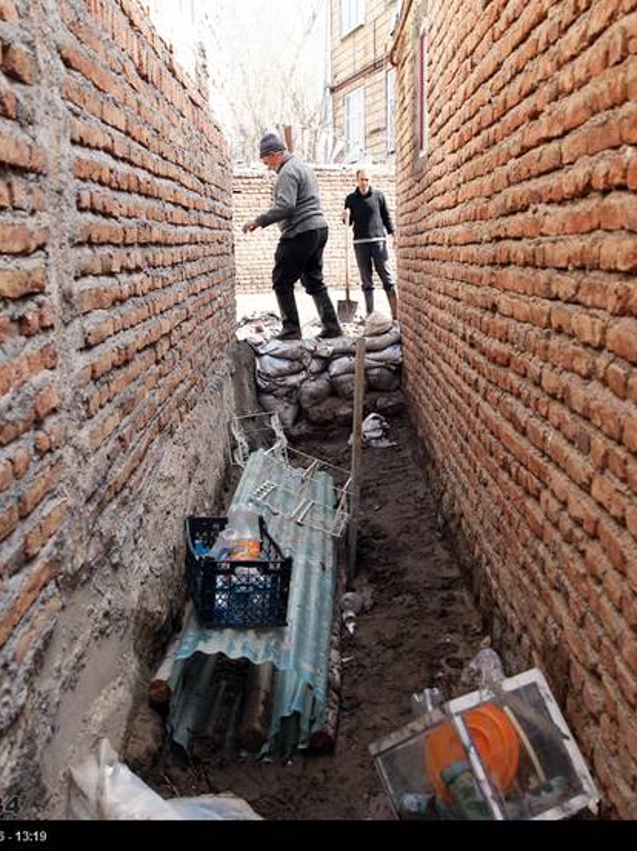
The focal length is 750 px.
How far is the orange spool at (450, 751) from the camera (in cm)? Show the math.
Opposite edges: (499, 704), (499, 793)
True span ~ 25.9 cm
Span in pixels = 793 - 704 = 89 px
Distance = focal length * true span / span in pixels = 750 * 25.9 / 89 = 218.3 cm
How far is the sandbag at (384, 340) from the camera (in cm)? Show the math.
Opposite edges: (365, 344), (401, 334)
True span ~ 38.1 cm
Span in pixels = sqrt((401 - 365)**2 + (344 - 334)**2) = 37 px
Distance = focal length * true span / span in pixels = 750 * 38.1 / 37 = 772.3 cm
